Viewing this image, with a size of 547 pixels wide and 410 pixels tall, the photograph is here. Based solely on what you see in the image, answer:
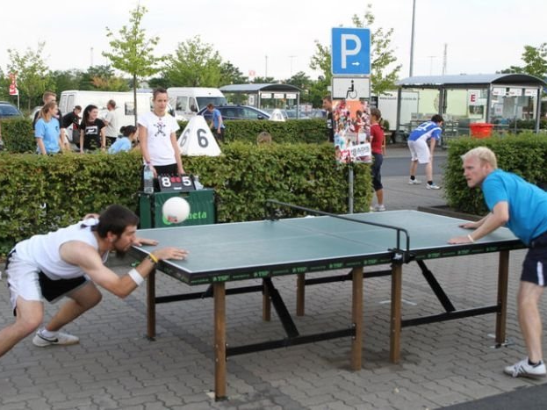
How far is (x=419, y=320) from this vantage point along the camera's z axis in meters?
5.65

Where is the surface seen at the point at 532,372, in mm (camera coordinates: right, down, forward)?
(1847, 1196, 5174)

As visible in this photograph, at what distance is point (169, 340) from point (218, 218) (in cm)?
351

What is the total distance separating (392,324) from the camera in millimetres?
5544

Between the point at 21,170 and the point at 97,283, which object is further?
the point at 21,170

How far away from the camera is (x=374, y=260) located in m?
5.02

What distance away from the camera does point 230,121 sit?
81.6 ft

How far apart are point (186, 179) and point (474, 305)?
12.2ft

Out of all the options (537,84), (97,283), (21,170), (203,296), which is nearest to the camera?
(97,283)

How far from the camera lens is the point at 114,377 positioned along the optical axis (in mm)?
5203

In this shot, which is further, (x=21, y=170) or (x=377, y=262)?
(x=21, y=170)

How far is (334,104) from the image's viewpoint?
9852 millimetres

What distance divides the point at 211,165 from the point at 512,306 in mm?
4162

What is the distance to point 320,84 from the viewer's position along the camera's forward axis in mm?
35953

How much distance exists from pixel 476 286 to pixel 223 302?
171 inches

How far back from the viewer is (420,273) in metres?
8.70

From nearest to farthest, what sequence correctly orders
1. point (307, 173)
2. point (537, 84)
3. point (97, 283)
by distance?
1. point (97, 283)
2. point (307, 173)
3. point (537, 84)

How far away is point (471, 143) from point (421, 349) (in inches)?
262

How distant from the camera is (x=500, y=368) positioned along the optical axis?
18.1ft

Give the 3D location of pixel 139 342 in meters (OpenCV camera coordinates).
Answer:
(-1.13, 1.16, 6.03)

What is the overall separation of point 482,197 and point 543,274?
6.50 meters

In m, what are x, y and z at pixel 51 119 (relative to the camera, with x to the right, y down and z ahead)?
(-3.82, -1.46, 12.32)

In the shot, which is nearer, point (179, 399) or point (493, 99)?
point (179, 399)
